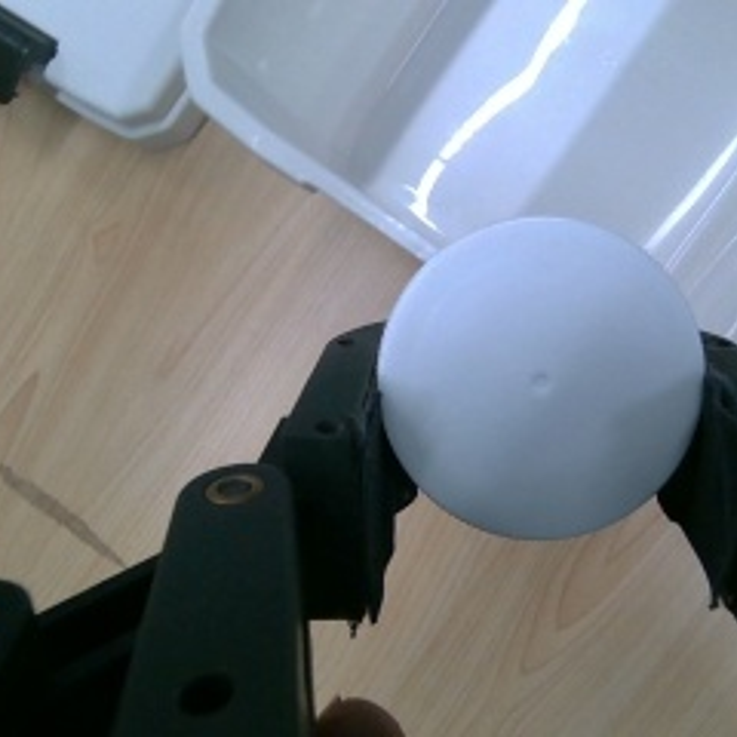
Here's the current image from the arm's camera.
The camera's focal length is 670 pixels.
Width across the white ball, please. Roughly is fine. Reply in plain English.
roughly 4 centimetres
